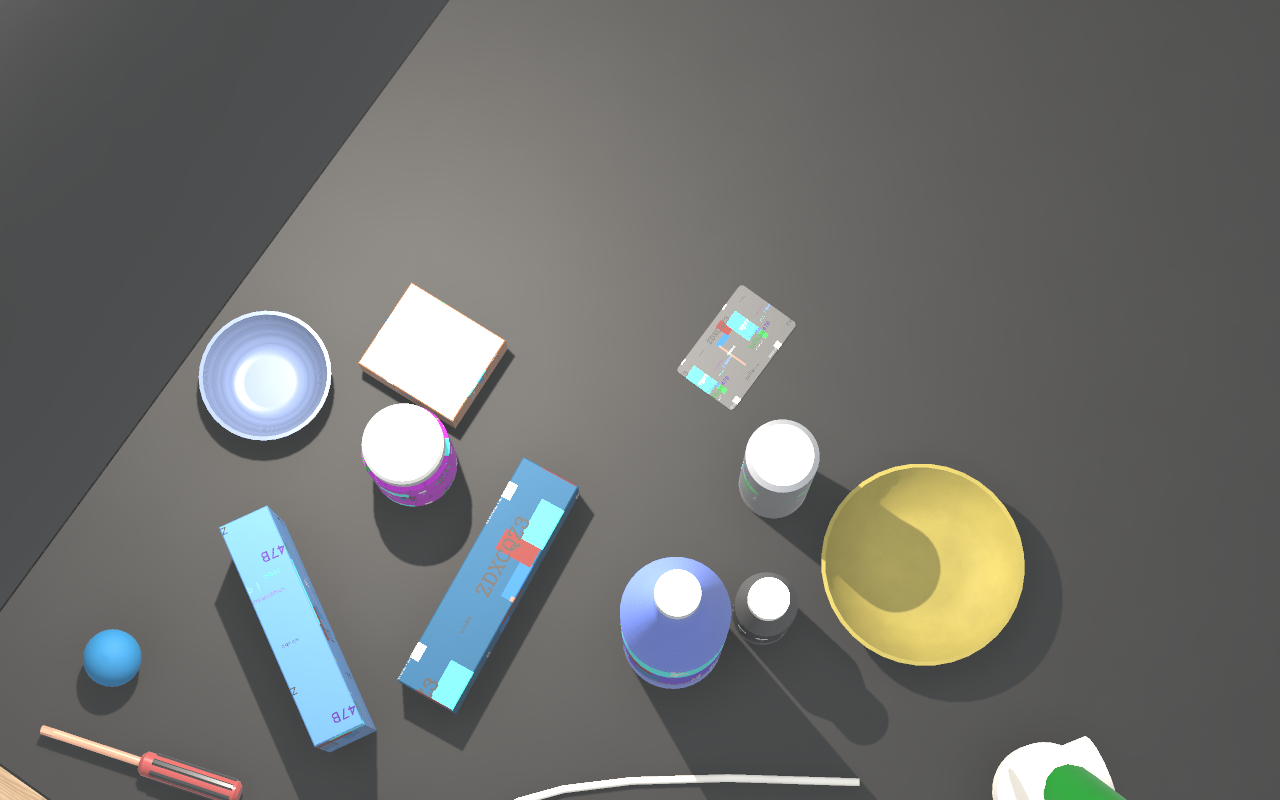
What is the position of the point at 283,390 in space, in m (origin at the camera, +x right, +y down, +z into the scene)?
(-0.275, -0.007, 1.817)

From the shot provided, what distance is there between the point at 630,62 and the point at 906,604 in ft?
1.577

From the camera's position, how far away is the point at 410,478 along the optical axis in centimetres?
170.9

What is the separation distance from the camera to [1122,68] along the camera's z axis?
6.136 feet

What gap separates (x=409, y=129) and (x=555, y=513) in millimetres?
336

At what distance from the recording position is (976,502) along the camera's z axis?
1780 millimetres

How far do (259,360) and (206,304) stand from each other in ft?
1.655

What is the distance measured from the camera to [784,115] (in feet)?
6.114

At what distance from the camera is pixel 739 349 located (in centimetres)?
182.6

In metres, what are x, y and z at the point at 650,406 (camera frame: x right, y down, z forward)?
(0.008, 0.005, 1.818)

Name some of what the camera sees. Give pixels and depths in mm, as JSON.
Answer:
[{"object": "box", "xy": [297, 629], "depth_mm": 1700}, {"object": "bottle", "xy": [764, 608], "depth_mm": 1675}]

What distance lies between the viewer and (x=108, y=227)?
6.395 ft

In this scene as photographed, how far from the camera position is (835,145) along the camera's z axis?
1.859 meters

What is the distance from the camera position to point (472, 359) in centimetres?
179.5

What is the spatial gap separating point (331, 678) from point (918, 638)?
439 millimetres

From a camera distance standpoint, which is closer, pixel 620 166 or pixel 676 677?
pixel 676 677

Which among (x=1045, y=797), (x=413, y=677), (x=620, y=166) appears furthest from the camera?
(x=620, y=166)

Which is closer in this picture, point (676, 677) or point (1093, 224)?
point (676, 677)
